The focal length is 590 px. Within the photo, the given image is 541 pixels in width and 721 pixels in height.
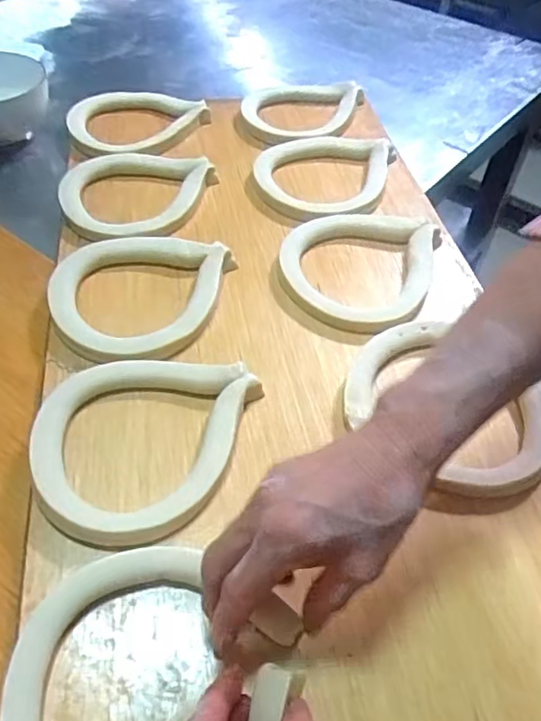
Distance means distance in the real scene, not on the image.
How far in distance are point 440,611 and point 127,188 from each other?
540 millimetres

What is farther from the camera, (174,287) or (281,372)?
(174,287)

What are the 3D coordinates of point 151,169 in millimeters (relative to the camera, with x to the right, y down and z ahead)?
(-139, -223, 676)

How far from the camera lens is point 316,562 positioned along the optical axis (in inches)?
11.49

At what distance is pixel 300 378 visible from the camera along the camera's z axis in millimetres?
490

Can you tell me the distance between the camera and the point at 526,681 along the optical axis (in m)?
0.350

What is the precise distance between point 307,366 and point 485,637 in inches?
9.24

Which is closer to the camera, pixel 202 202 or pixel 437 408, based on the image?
pixel 437 408

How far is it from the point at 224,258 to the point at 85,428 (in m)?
0.215

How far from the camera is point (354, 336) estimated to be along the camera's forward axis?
521mm

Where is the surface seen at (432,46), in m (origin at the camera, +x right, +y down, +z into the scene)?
(0.279, -0.543, 0.997)

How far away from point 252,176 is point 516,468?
17.13 inches

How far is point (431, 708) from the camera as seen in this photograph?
339mm

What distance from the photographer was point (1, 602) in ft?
1.198

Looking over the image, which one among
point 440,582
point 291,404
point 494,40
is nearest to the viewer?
point 440,582

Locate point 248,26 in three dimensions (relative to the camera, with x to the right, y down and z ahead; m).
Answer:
(-0.040, -0.603, 1.042)

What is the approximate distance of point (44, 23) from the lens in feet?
3.327

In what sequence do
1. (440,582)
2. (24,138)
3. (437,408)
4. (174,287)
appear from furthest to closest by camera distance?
(24,138), (174,287), (440,582), (437,408)

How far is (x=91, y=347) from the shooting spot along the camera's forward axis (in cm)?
47.9

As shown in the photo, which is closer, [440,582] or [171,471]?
[440,582]

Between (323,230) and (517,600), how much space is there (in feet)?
1.242

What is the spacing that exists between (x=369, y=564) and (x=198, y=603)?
0.413 ft

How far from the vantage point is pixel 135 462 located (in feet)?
1.407
